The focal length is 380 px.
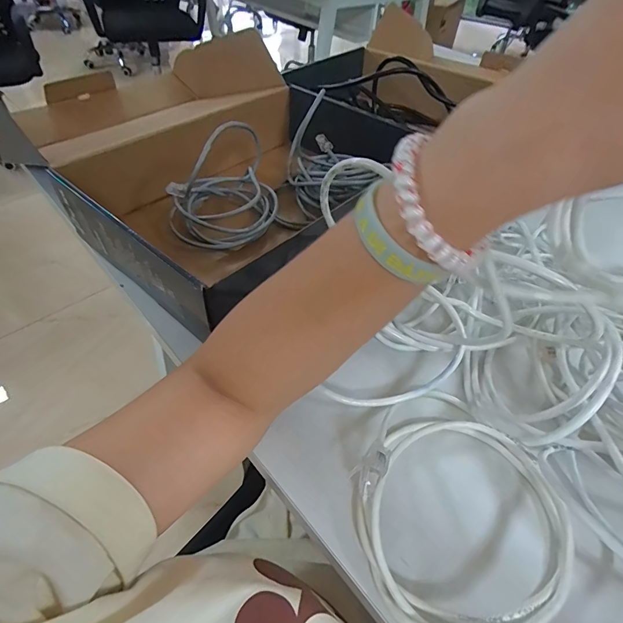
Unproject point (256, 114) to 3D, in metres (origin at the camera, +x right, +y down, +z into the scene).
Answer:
(-0.074, -0.262, 0.504)

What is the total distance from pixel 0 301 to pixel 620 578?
5.641 feet

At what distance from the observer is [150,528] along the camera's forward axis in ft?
0.656

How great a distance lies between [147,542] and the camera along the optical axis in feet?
0.651

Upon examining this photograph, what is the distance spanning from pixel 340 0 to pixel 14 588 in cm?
211.8

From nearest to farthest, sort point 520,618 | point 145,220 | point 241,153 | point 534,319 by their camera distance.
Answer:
point 520,618, point 534,319, point 145,220, point 241,153

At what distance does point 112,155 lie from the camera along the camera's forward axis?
397 millimetres

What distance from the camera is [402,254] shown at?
153mm

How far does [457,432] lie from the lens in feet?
0.941

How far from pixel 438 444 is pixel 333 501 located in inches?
3.51

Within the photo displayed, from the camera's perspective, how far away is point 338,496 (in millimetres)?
253

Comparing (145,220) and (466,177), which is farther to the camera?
(145,220)

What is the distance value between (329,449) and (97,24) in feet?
8.915

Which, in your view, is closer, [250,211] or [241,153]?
[250,211]

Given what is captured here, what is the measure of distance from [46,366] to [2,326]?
281 mm

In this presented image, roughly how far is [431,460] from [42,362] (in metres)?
1.384

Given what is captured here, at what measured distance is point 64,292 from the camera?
1451 millimetres

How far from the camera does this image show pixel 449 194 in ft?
0.446

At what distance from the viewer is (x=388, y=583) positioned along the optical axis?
21.3cm

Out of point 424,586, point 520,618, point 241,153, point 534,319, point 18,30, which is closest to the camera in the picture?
point 520,618

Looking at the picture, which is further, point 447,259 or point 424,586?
point 424,586

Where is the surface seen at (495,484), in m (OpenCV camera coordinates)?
(0.127, 0.120, 0.262)

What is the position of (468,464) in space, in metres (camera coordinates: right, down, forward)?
(0.112, 0.109, 0.272)
